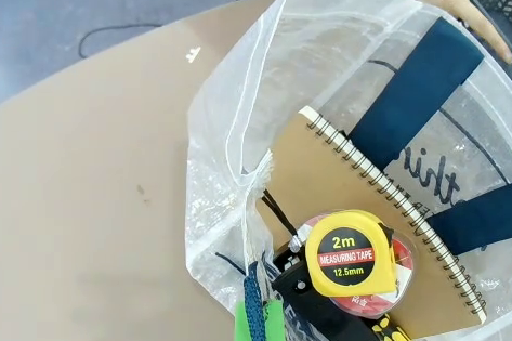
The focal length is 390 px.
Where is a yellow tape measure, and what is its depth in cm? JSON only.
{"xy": [350, 256], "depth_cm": 22.0}
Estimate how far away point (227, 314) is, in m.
0.36
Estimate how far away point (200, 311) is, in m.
0.36
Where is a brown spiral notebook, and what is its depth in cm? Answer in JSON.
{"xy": [320, 173], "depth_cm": 24.0}
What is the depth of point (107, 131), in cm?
37.0
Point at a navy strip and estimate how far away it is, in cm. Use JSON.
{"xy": [444, 57], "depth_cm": 18.7}
